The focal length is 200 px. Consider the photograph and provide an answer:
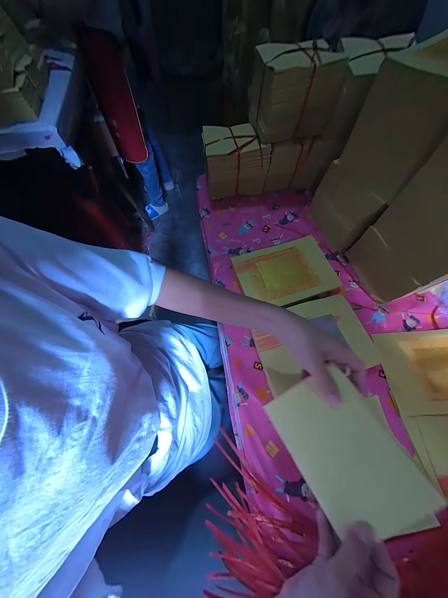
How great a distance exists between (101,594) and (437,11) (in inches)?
66.43

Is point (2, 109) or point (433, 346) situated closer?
point (433, 346)

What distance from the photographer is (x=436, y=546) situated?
0.985 feet

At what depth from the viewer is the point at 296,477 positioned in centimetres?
34.8

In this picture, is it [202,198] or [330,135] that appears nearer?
[330,135]

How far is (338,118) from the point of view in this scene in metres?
0.466

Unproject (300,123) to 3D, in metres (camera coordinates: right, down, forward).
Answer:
(0.177, -0.405, 0.474)

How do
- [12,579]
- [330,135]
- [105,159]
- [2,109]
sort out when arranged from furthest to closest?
[105,159] > [2,109] > [330,135] > [12,579]

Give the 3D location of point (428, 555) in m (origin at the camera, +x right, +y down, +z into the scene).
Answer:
(0.294, 0.370, 0.295)

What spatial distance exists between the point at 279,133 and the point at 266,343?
496 mm

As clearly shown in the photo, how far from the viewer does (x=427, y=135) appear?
331 mm

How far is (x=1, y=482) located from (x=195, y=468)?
0.611m

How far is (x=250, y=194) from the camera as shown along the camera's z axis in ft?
2.001

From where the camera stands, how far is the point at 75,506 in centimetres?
17.8

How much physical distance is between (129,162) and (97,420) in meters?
1.541

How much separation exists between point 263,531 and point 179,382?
0.315 metres

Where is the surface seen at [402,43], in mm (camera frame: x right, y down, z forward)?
(355, -508, 408)

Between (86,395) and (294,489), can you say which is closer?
(86,395)

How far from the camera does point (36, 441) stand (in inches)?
6.34

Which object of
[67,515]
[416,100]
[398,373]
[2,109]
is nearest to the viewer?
[67,515]

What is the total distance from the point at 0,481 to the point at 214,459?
0.613 metres

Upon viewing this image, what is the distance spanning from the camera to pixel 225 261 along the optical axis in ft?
1.733

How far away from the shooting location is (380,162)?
0.405 meters
